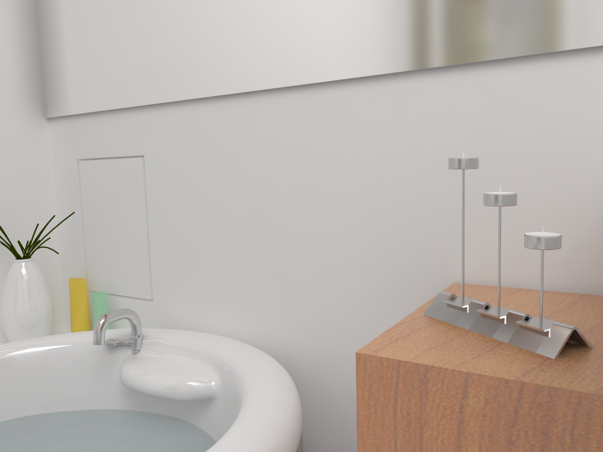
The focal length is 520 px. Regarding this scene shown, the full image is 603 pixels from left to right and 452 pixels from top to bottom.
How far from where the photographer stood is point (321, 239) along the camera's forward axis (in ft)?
3.11

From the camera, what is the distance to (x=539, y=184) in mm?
747

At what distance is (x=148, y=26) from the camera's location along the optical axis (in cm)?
111

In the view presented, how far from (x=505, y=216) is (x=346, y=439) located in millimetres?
501

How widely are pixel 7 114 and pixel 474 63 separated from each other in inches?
42.0

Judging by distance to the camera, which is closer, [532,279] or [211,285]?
[532,279]

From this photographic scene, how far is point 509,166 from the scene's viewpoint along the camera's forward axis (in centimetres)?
77

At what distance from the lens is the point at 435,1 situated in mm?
789

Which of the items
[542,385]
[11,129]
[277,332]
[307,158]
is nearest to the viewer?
[542,385]

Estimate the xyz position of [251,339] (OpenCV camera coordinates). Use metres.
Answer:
(-0.10, 0.23, 1.06)

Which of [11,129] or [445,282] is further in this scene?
[11,129]

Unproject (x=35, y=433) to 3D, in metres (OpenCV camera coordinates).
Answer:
(-0.48, 0.38, 0.95)

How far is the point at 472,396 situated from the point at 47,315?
1.05 meters

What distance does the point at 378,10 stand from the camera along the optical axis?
84 cm

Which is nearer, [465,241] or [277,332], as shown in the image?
[465,241]

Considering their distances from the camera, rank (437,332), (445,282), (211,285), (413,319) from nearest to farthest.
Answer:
(437,332) → (413,319) → (445,282) → (211,285)

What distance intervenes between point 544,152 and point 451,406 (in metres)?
0.43

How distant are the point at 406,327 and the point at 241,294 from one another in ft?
1.71

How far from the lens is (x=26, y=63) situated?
1.28 meters

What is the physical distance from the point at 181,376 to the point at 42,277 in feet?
1.69

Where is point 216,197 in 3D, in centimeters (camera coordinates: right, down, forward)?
(-17, -6, 107)

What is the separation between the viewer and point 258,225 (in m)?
1.02

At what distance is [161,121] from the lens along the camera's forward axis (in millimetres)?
1127
